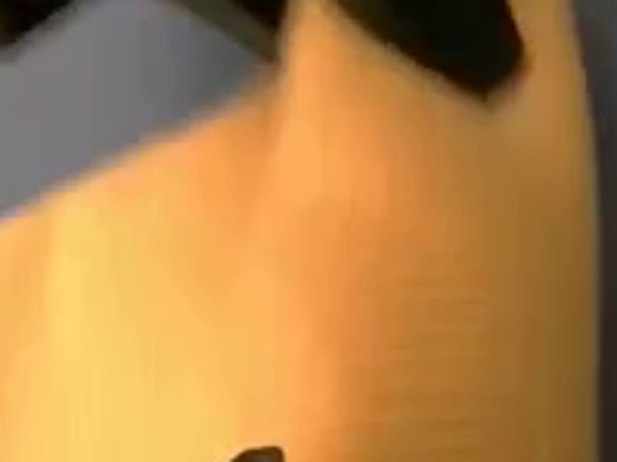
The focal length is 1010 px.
### Less than 70 centimetres from the camera: is that where the point at (125, 51) is?
Yes

### depth of the point at (13, 172)
Around 32 centimetres

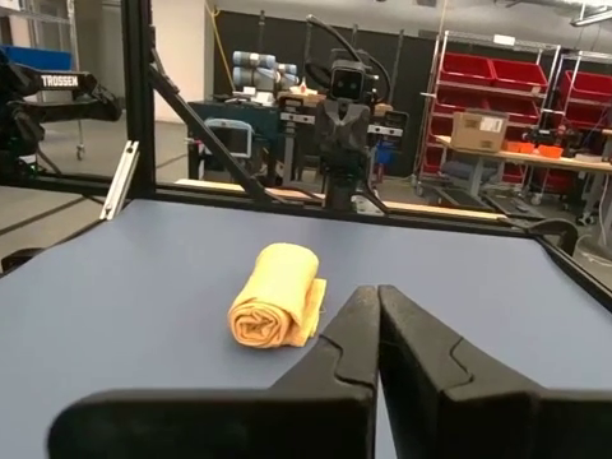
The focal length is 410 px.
### Less than 20 centimetres from the camera: is that where the point at (291, 358) is?
No

### depth of the point at (545, 78)
Around 376 centimetres

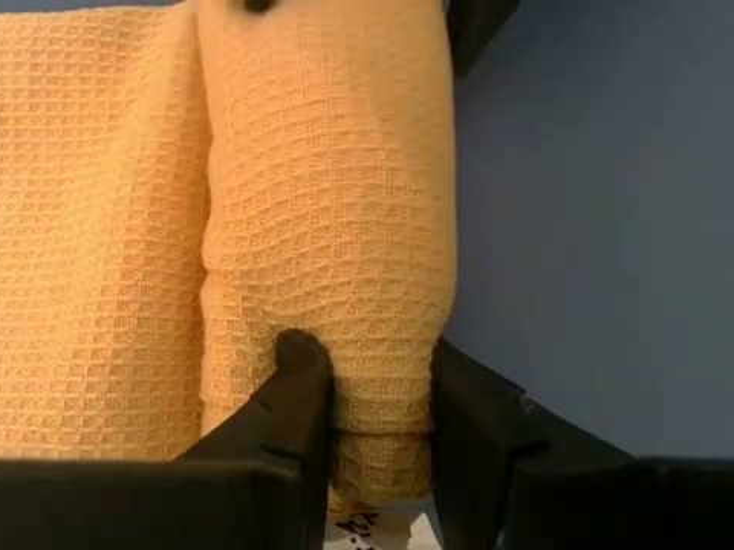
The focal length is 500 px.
### Less than 5 centimetres from the camera: is that where the point at (308, 500) is?
No

### depth of the point at (685, 187)
Around 12 centimetres

